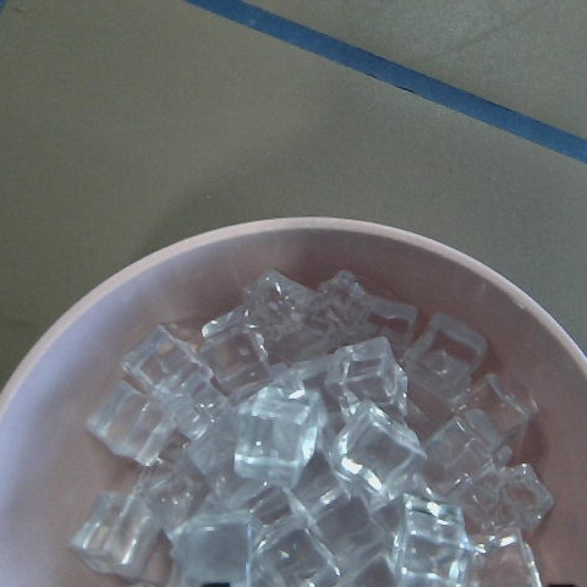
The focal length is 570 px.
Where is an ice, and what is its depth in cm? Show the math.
Position in the image: (118, 537)
Endpoints: (88, 519), (150, 551)
Span in the image = √((150 - 88)² + (551 - 519)²) = 70 px
True span ≈ 2.7 cm
Depth = focal length × true span / span in the image = 570 × 2.7 / 70 = 22.0 cm
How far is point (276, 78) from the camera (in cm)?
26.5
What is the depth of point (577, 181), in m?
0.27
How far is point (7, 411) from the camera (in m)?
0.16
